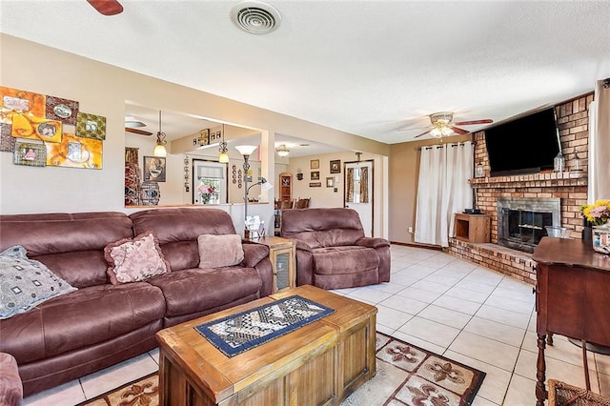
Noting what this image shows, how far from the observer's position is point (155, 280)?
220 centimetres

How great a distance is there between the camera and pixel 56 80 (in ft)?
7.59

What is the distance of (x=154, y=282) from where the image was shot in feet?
7.07

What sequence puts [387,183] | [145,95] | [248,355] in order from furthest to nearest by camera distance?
[387,183]
[145,95]
[248,355]

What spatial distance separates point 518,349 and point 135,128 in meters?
6.22

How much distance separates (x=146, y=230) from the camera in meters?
2.53

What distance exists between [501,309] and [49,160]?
4.46 meters

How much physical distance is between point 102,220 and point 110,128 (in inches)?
34.9

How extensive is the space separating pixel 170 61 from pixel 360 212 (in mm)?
5509

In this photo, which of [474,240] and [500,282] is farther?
[474,240]

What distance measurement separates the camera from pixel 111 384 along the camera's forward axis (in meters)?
1.68

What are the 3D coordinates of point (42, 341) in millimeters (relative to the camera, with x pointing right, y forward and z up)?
(-1425, 1490, -752)

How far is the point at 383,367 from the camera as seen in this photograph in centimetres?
186

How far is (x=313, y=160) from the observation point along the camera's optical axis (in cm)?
816

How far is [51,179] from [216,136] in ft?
9.98

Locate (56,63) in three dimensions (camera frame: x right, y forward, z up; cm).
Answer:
(-209, 231, 118)

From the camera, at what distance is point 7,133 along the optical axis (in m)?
2.11

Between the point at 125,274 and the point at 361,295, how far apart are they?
2.40m

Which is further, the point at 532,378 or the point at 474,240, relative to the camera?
the point at 474,240

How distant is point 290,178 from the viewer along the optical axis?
28.9 feet

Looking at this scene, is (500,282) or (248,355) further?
(500,282)

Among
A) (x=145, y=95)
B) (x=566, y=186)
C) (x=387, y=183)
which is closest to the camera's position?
(x=145, y=95)

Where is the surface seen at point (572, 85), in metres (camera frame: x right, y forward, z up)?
(2.94, 3.02, 1.29)
